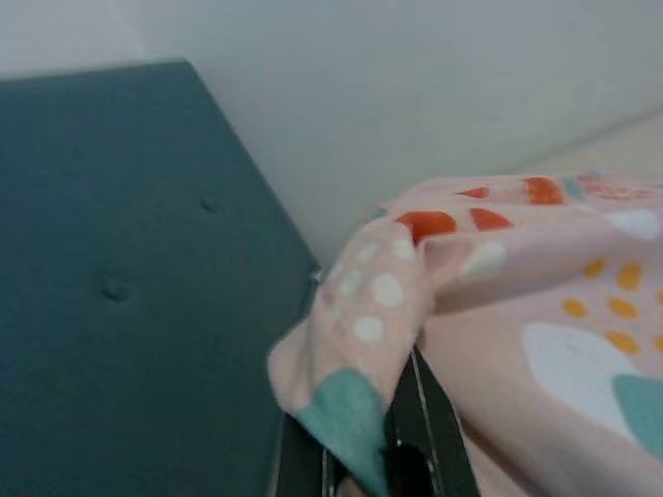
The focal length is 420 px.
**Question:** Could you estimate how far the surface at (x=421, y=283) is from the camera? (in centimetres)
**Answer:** I'd say 8.6 cm.

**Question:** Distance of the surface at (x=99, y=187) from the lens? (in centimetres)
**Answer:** It's roughly 41.3 cm from the lens.

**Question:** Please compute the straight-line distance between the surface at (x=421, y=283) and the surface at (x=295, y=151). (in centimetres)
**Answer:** About 76.1 cm, straight-line.

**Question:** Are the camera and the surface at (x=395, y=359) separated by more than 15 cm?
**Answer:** No.

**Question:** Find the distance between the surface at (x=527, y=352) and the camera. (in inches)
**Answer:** Somewhere near 3.8 in.

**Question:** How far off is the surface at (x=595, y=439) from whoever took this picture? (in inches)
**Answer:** 3.2 in.

